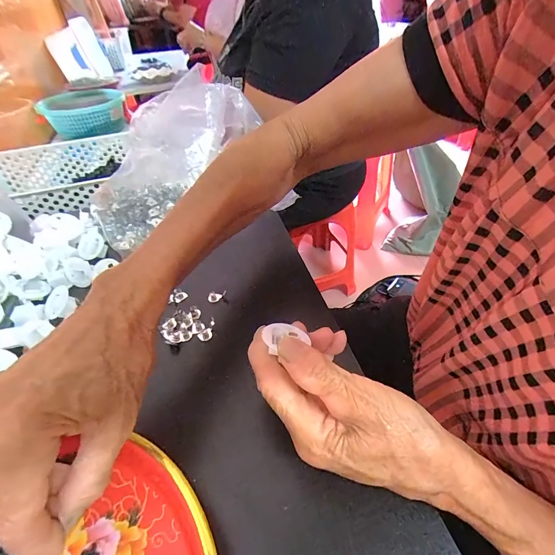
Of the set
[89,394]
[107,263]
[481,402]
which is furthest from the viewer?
[107,263]

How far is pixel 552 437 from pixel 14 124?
1514mm

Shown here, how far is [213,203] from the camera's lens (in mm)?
239

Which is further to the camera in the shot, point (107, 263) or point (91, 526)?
point (107, 263)

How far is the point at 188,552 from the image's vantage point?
0.174 m

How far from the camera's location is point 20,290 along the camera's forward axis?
311 millimetres

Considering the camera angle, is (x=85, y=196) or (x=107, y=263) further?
(x=85, y=196)

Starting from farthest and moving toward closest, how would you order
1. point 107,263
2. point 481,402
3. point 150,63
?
1. point 150,63
2. point 107,263
3. point 481,402

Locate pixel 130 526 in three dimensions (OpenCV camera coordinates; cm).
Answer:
(-8.6, 14.6, 18.4)

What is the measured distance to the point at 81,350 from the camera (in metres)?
0.159

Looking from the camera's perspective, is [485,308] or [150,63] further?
[150,63]

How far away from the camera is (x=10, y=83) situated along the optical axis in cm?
117.0

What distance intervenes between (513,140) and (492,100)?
0.031m

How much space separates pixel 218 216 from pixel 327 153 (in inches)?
5.05

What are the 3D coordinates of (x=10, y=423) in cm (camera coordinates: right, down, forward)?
(-11.2, 6.1, 13.1)

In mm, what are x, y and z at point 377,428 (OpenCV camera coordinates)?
(51, 77, 161)

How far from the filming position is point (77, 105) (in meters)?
1.119

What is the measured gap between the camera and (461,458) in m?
0.160

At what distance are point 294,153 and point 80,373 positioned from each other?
0.232 metres

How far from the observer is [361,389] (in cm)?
16.6

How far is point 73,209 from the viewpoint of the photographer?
0.527 m

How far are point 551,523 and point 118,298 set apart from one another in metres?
0.273

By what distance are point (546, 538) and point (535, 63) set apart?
10.19 inches
